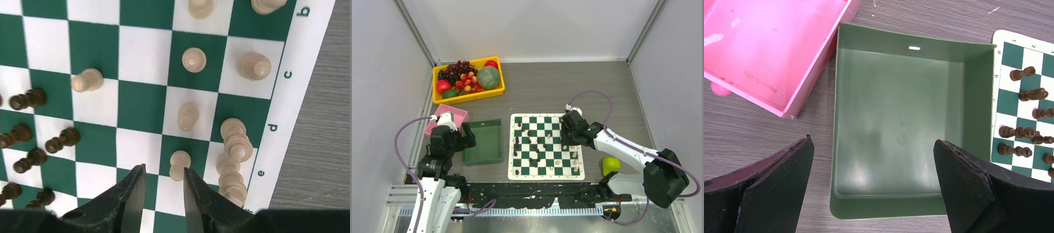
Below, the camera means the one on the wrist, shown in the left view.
The axial distance from the jaws to the board at (137, 60) is 7.2 cm.
The left-right offset of the board at (137, 60) with respect to the end effector is 1.9 cm to the left.
